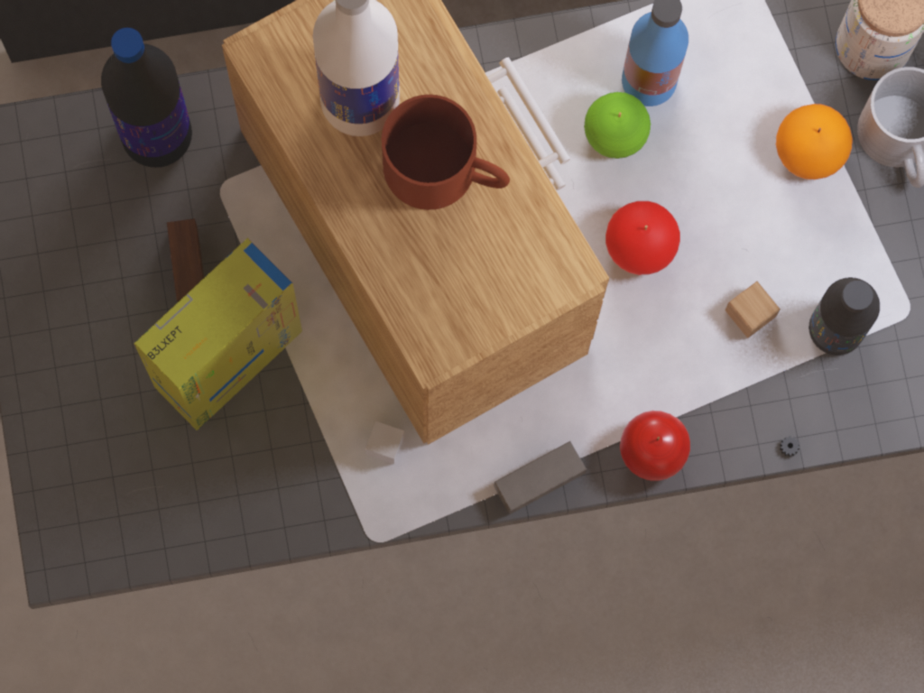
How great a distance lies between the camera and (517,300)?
2.649 metres

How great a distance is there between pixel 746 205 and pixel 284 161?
0.534 metres

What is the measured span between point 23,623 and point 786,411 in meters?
1.214

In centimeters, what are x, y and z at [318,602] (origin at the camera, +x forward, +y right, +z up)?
(367.7, -18.9, -33.6)

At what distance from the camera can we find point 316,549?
2.885 m

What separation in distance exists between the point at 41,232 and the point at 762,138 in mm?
770

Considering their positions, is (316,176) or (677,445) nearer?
(316,176)

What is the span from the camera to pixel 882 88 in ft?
9.674

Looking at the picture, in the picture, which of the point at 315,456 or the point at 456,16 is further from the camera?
the point at 456,16

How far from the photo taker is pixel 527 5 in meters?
3.857

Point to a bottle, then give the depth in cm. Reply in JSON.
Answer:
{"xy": [145, 101], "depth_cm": 277.3}

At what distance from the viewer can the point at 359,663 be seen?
12.008 feet

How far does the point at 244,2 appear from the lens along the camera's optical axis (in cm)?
376.0

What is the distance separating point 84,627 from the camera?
366.6 cm

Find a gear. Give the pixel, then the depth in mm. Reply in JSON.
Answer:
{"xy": [790, 442], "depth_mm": 2905}

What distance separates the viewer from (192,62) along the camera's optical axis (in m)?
3.834

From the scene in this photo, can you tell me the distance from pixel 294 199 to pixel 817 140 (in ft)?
1.801

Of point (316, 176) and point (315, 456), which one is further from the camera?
point (315, 456)

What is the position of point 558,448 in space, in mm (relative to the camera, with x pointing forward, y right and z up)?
(2883, 99, -105)
